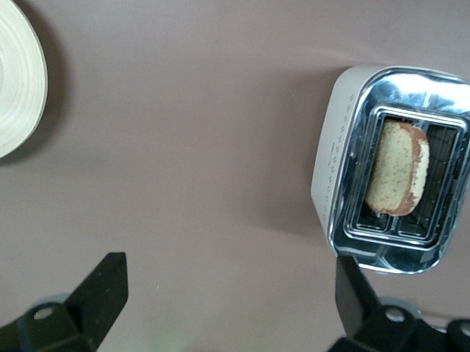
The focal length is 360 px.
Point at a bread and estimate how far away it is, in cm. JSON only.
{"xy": [401, 159], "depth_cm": 38.2}
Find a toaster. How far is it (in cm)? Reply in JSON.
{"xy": [432, 100], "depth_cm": 39.3}
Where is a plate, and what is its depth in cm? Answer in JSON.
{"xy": [4, 65], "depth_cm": 55.1}
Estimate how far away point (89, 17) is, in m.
0.554
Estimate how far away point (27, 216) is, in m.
0.617
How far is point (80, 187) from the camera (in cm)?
60.7
